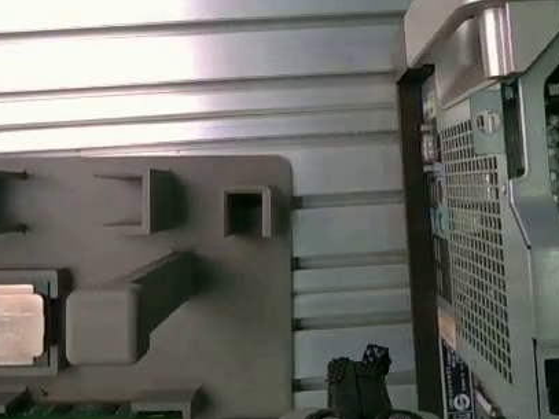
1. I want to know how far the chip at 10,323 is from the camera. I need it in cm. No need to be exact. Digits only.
35
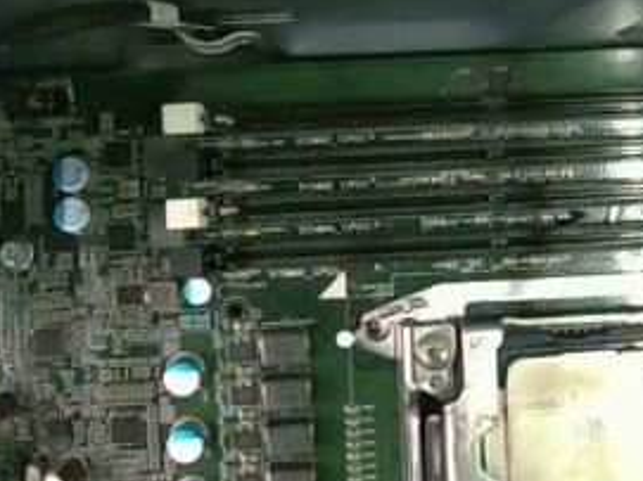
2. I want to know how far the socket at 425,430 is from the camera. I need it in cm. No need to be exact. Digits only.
22
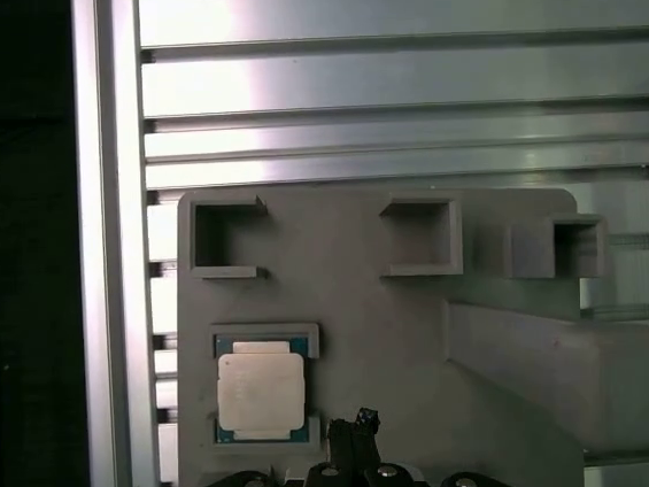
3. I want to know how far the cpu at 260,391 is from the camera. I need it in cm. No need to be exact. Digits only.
22
